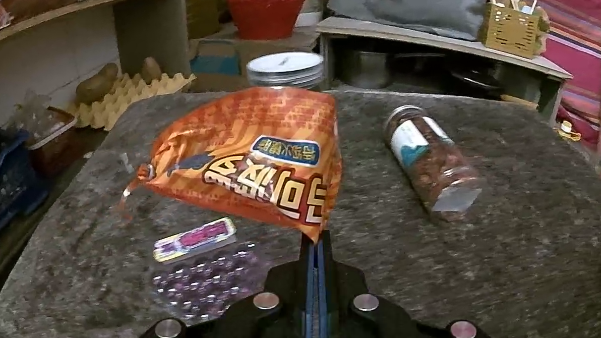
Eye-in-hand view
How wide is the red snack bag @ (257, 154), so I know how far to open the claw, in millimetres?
50 mm
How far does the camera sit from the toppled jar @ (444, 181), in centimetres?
24.9 cm
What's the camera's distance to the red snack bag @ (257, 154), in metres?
0.109 m
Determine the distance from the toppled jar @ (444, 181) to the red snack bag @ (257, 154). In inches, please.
7.6 in
